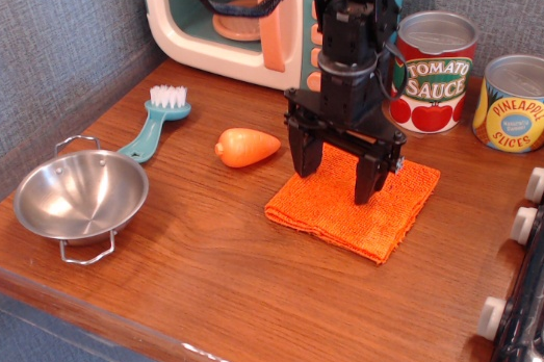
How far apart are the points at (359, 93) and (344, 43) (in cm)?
3.8
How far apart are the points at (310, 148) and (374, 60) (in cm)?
9.9
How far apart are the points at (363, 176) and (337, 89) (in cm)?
6.6
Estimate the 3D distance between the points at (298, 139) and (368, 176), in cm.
6.5
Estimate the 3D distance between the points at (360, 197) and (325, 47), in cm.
11.6
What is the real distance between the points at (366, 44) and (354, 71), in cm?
1.9
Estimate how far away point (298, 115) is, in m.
0.48
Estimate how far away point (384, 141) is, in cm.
44.9
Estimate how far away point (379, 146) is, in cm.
44.6
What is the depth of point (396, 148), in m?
0.44
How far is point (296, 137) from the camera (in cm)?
48.3
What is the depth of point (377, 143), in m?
0.45
